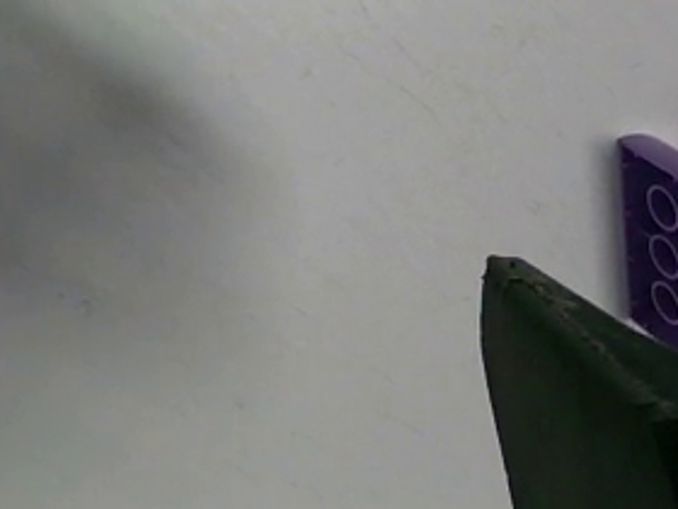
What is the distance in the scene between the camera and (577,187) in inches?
10.58

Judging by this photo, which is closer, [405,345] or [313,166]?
[313,166]

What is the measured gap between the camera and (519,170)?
0.259 meters

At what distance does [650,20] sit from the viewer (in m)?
0.251

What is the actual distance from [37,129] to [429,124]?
9.7 centimetres

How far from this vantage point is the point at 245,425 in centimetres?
26.7

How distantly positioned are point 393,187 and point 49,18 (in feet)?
0.319

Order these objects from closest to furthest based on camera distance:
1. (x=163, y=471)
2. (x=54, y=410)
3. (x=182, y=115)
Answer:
(x=182, y=115), (x=54, y=410), (x=163, y=471)

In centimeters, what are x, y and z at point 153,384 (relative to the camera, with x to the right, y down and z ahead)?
(-4.9, 3.4, 24.9)

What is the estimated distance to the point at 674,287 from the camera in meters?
0.271

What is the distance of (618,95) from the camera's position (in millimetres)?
259

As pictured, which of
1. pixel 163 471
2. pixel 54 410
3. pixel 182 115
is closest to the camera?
pixel 182 115

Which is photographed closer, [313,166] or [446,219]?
[313,166]

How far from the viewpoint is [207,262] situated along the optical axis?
238mm

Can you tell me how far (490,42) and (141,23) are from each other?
0.288 feet

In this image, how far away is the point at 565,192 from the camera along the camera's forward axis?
26.8cm

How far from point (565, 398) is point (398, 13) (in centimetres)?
13.5

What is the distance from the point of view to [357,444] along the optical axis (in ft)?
0.935

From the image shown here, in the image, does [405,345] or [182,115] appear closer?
[182,115]

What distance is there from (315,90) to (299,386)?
86mm

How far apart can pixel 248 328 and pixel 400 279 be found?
0.044 metres

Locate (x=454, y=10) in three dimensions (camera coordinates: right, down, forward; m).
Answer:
(0.028, -0.059, 0.229)

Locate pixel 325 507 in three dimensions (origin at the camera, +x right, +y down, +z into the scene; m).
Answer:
(-0.005, 0.075, 0.292)
